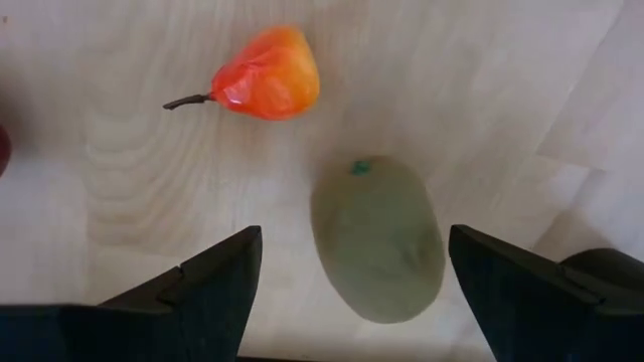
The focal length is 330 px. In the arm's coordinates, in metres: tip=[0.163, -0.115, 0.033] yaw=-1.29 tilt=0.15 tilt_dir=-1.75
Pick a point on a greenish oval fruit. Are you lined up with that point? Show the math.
Greenish oval fruit: pixel (378, 244)
Spot straight below the gripper: (346, 216)
Gap right in the image ~ 0.010 m
Gap up in the image ~ -0.006 m
Image right, in the arm's axes = (cos(yaw), sin(yaw)) = (cos(-1.29), sin(-1.29)) = (0.277, -0.961)
Image up, in the arm's axes = (-sin(yaw), cos(yaw)) = (0.961, 0.277)
Move = gap right * image right + gap up * image up = 0.010 * (0.277, -0.961) + (-0.006) * (0.961, 0.277) = (-0.003, -0.011) m
Target = tip + move = (0.163, -0.115) + (-0.003, -0.011) = (0.160, -0.126) m
Distance to move = sqrt((-0.003)**2 + (-0.011)**2) = 0.011 m
Lined up (within 0.02 m)? 0.011 < 0.02, so yes
